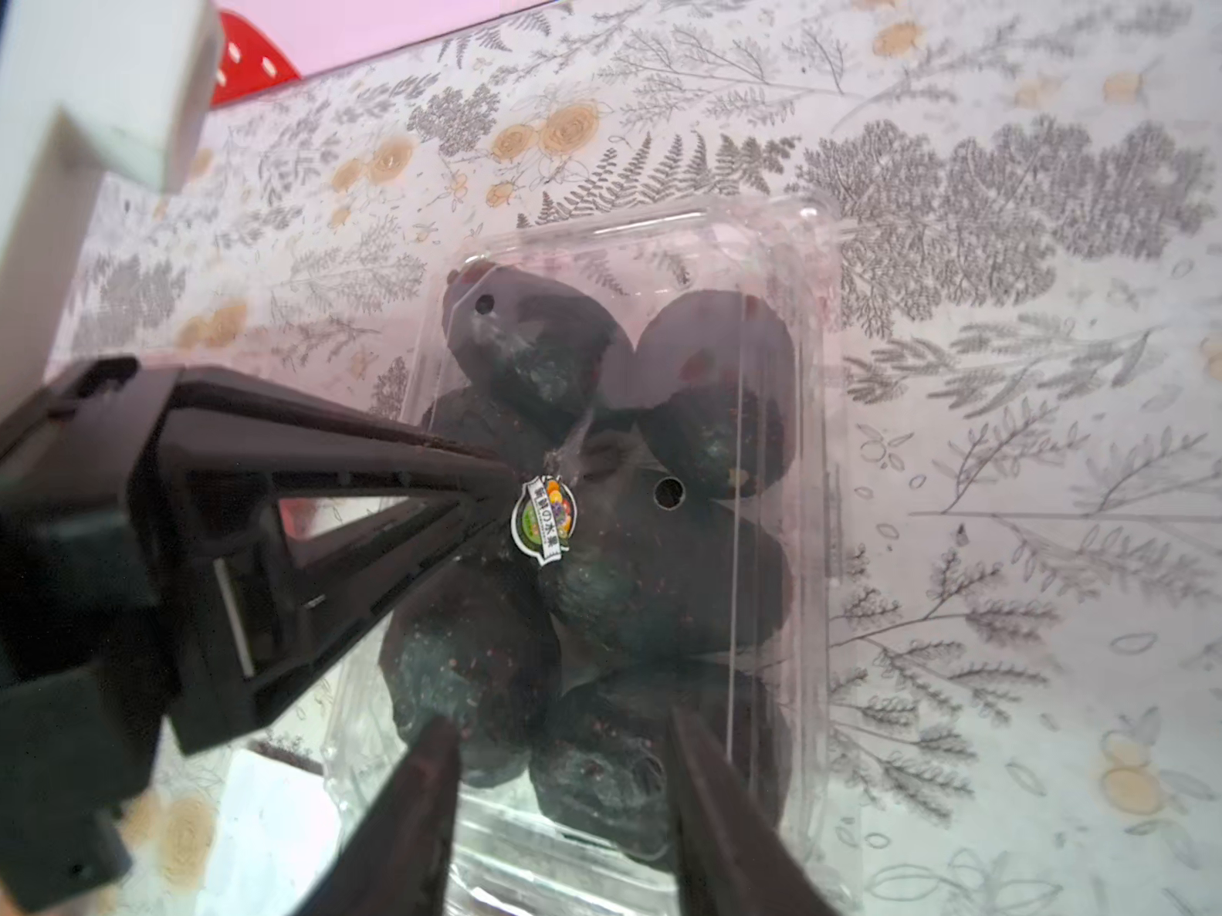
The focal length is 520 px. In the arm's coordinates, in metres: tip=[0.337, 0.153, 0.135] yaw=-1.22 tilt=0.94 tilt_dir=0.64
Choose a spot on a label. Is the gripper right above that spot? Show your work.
Label: pixel (544, 515)
Going straight down, the gripper lands at: (637, 735)
Offset right in the image ≈ -0.018 m
Offset up in the image ≈ 0.053 m
Image right, in the arm's axes = (cos(yaw), sin(yaw)) = (cos(-1.22), sin(-1.22)) = (0.344, -0.939)
Image up, in the arm's axes = (-sin(yaw), cos(yaw)) = (0.939, 0.344)
Move = offset right × image right + offset up × image up = -0.018 × (0.344, -0.939) + 0.053 × (0.939, 0.344) = (0.044, 0.035) m
Goal = tip + move = (0.337, 0.153) + (0.044, 0.035) = (0.381, 0.188) m
Length of the move = √(0.044² + 0.035²) = 0.056 m
Lined up (within 0.02 m)? 0.056 ≥ 0.02, so no
